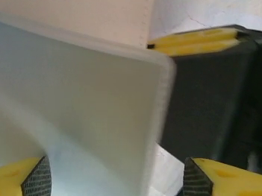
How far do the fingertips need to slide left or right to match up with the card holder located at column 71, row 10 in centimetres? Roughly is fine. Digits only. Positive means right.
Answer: -2
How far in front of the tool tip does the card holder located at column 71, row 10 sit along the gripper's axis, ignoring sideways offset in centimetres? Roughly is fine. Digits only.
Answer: 5
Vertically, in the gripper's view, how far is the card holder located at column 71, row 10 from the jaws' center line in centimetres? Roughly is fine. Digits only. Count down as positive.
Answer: -4
